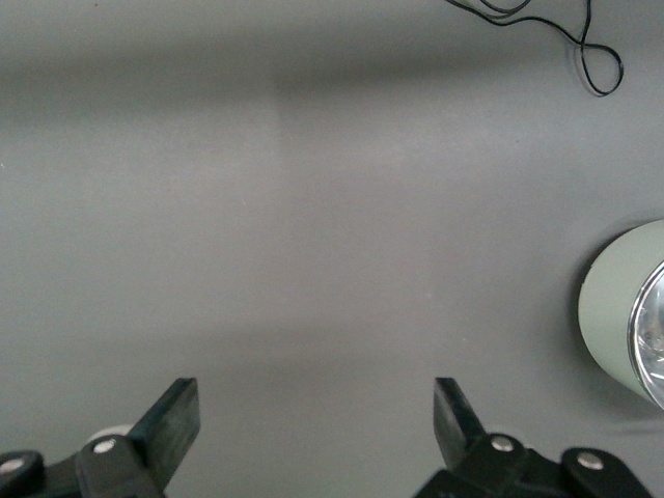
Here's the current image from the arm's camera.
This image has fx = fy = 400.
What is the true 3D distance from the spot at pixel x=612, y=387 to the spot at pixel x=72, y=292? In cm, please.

The distance is about 85.0 centimeters.

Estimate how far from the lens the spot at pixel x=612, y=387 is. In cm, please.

Roughly 59.1 centimeters.

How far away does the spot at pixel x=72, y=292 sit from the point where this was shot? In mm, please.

Roughly 643 millimeters.

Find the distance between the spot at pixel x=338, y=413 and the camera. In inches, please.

24.8 inches from the camera.

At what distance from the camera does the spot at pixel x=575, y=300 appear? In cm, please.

I'd estimate 58.1 centimeters.

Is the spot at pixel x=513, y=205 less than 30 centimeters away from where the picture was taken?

No.

